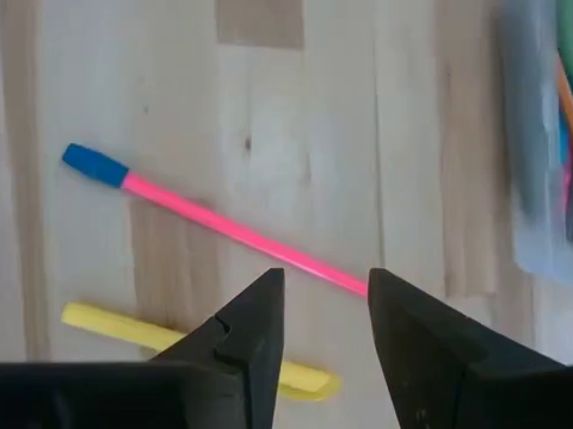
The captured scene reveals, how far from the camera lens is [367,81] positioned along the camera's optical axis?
0.217 meters

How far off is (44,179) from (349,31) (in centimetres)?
16.8

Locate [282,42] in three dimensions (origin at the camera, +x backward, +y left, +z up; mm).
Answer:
(-199, 2, 89)

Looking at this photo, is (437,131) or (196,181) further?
(437,131)

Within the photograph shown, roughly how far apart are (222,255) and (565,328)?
0.866 feet

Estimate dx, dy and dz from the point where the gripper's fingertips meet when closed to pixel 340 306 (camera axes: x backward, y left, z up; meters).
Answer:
(-0.104, -0.018, -0.032)

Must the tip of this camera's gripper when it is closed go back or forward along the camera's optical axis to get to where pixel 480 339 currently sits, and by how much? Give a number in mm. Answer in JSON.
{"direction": "back", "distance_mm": 44}

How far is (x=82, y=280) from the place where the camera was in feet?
0.551

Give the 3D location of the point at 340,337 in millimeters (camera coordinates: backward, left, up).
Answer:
(-213, -30, -69)

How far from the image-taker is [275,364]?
0.084 m

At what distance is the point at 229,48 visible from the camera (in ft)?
0.619

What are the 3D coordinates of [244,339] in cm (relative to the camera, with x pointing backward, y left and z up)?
(-6.6, 0.7, -2.1)

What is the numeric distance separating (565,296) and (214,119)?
0.280m

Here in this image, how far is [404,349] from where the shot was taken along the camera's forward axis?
0.080 meters

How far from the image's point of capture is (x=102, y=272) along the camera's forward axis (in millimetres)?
170

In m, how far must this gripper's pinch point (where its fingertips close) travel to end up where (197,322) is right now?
0.100

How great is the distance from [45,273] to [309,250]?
0.122 m

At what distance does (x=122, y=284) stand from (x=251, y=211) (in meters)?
0.068

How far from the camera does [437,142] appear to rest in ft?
0.773

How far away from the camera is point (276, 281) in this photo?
0.313 ft

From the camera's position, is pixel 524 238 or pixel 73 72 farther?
pixel 524 238

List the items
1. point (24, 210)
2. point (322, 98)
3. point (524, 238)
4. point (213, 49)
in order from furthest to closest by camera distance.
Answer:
point (524, 238) > point (322, 98) > point (213, 49) > point (24, 210)

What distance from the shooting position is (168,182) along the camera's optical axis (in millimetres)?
180

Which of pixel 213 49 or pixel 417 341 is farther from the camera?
pixel 213 49

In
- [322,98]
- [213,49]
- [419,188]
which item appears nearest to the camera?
[213,49]

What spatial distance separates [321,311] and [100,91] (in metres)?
0.152

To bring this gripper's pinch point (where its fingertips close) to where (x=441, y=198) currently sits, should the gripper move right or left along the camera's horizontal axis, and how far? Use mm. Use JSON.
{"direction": "right", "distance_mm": 83}
